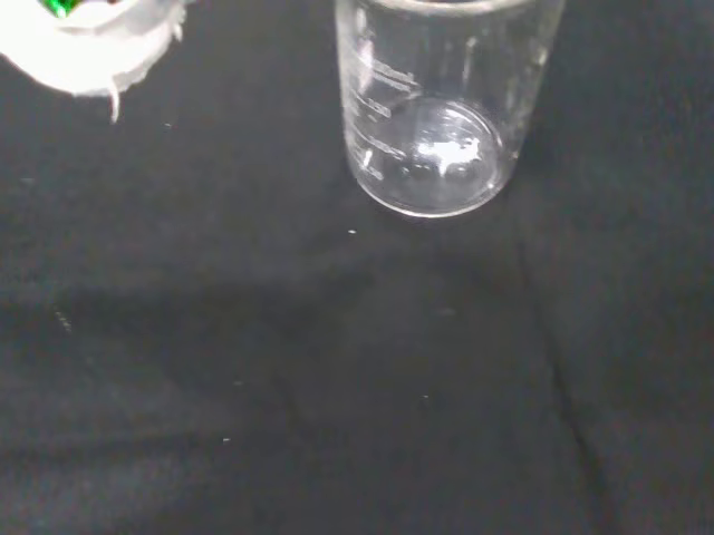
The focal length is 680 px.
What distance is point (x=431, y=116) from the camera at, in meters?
0.20 m

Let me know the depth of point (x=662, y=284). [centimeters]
23 cm

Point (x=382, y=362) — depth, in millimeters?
220 mm

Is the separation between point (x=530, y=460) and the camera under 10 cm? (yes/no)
No

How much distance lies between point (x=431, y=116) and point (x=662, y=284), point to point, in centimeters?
10 cm

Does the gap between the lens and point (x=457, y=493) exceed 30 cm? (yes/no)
No

